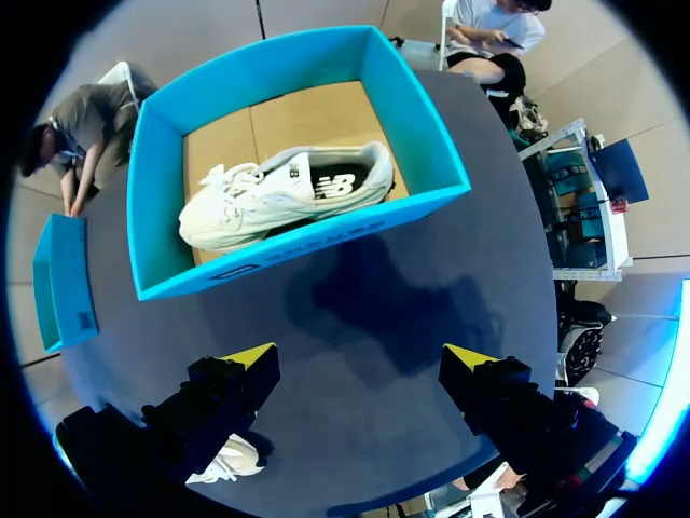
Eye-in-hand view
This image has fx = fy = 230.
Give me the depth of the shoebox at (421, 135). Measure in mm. I'd say 239 millimeters.
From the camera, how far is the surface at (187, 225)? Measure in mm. 228 millimeters.
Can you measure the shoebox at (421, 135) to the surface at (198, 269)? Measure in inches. My estimate is 11.1 inches.
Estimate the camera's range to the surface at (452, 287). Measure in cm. I'd estimate 34.6 centimeters.
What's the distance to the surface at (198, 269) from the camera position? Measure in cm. Maybe 16.5 centimeters.
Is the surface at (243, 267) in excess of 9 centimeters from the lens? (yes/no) yes
